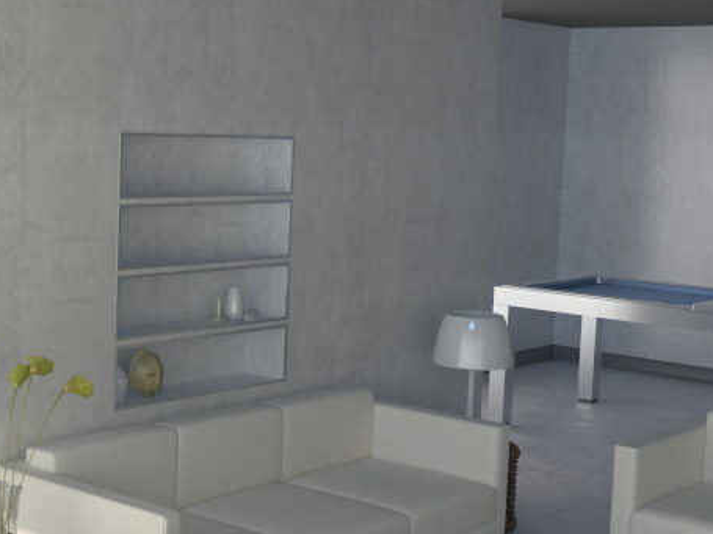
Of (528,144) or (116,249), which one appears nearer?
(116,249)

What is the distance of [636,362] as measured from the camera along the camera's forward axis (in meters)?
10.3

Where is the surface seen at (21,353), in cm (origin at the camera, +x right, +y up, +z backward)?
(-111, -28, -453)

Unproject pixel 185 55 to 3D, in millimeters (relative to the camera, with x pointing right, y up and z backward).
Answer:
(-619, 766, -5002)

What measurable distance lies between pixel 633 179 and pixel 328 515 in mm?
5981

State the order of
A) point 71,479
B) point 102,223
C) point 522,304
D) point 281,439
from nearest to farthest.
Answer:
point 71,479 < point 102,223 < point 281,439 < point 522,304

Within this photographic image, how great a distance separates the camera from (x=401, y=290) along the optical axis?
20.4 ft

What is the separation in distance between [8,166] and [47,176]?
16 centimetres

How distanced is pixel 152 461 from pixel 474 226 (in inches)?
95.7

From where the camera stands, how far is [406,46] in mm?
6065

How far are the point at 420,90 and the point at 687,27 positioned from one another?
434 centimetres

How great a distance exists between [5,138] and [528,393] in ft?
18.0

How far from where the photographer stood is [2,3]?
14.2 ft

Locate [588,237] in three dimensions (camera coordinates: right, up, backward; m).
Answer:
(1.72, 0.22, -10.46)

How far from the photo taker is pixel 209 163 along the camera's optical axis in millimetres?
5462

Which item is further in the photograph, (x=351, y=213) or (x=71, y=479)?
(x=351, y=213)

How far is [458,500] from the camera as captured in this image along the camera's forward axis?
5.18 metres

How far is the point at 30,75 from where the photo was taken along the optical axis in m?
4.46

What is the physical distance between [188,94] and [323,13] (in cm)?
84

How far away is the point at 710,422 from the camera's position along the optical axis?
557cm

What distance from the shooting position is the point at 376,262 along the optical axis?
19.8 feet

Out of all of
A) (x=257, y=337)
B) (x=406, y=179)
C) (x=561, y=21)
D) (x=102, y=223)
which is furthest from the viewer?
(x=561, y=21)
